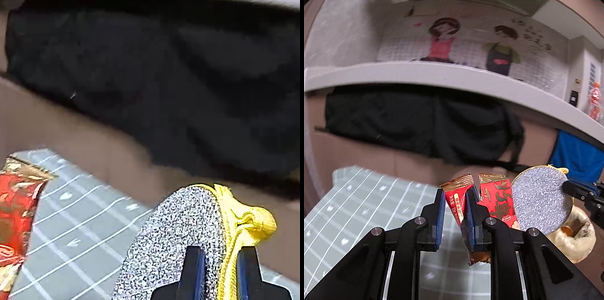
(1) From the camera's point of view, which is nearer: the table at pixel 87,292 or the surface at 15,244?
Solution: surface at 15,244
(2) what is distance of the surface at 278,170 to the camera
(Unit: centimetres) A rough figure will do. Digits only.
Solution: 31
(3) What's the straight distance from the surface at 225,158 over to the table at pixel 87,292, in centimetres? A rough figure will do. Digits only.
Solution: 20
(4) The surface at 225,158 vs the surface at 30,17: is the first one farther from the camera?
Solution: no
